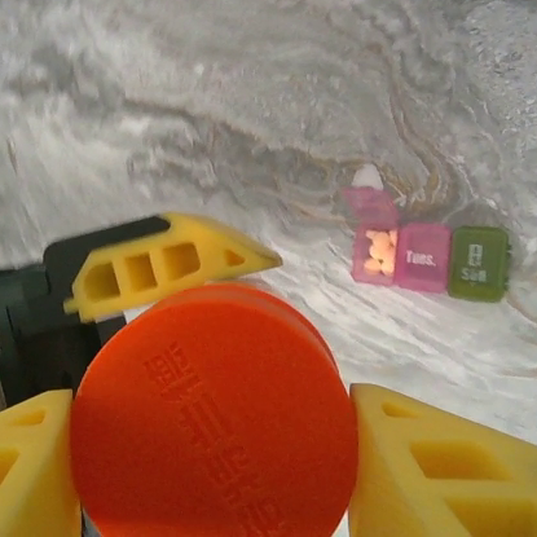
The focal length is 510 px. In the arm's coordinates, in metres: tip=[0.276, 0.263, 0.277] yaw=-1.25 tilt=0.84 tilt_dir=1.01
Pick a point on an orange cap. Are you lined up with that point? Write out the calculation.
Orange cap: at (214, 423)
Spot straight below the gripper: (211, 418)
Offset right in the image ≈ 0.006 m
Offset up in the image ≈ 0.001 m
Image right, in the arm's axes = (cos(yaw), sin(yaw)) = (cos(-1.25), sin(-1.25)) = (0.315, -0.949)
Image up, in the arm's axes = (-sin(yaw), cos(yaw)) = (0.949, 0.315)
Move = offset right × image right + offset up × image up = 0.006 × (0.315, -0.949) + 0.001 × (0.949, 0.315) = (0.003, -0.005) m
Target = tip + move = (0.276, 0.263) + (0.003, -0.005) = (0.279, 0.258) m
Distance to move = √(0.003² + (-0.005)²) = 0.006 m
Lined up (within 0.02 m)? 0.006 < 0.02, so yes
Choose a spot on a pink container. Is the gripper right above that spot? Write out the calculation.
Pink container: at (425, 245)
Spot straight below the gripper: (211, 418)
Offset right in the image ≈ -0.010 m (measured parallel to the ground, though from here the point appears right of the landing spot)
Offset up in the image ≈ 0.057 m
Image right, in the arm's axes = (cos(yaw), sin(yaw)) = (cos(-1.25), sin(-1.25)) = (0.315, -0.949)
Image up, in the arm's axes = (-sin(yaw), cos(yaw)) = (0.949, 0.315)
Move = offset right × image right + offset up × image up = -0.010 × (0.315, -0.949) + 0.057 × (0.949, 0.315) = (0.051, 0.027) m
Target = tip + move = (0.276, 0.263) + (0.051, 0.027) = (0.327, 0.290) m
Distance to move = √(0.051² + 0.027²) = 0.058 m
Lined up (within 0.02 m)? 0.058 ≥ 0.02, so no
